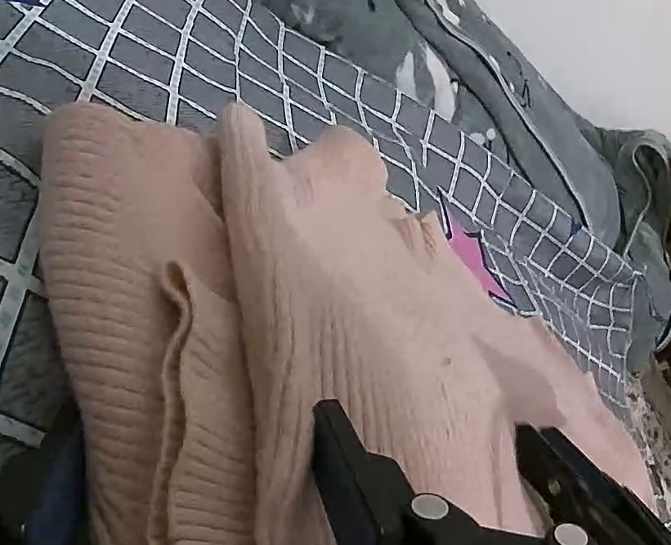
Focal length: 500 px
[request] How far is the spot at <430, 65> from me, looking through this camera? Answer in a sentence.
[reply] The spot at <430, 65> sits about 48.2 cm away.
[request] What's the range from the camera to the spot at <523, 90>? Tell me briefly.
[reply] Maybe 59.6 cm.
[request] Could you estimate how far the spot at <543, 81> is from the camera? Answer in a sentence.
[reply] I'd estimate 84.3 cm.
